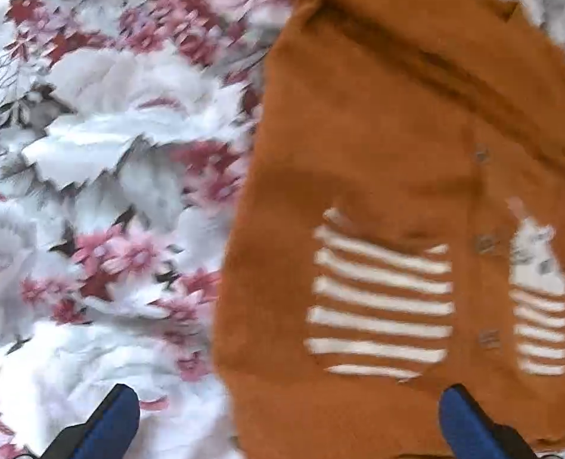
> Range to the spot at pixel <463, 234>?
Approximately 23.9 centimeters
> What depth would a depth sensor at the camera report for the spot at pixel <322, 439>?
Approximately 15.8 centimeters
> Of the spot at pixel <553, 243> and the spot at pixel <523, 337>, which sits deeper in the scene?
The spot at pixel <553, 243>
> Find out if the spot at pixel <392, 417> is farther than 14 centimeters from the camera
Yes
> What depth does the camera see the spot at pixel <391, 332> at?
Approximately 19.7 centimeters
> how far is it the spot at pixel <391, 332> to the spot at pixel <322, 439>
Approximately 7.3 centimeters
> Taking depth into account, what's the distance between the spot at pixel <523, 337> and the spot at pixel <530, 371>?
Approximately 2.9 centimeters
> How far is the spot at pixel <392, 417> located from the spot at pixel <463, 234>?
Approximately 13.7 centimeters
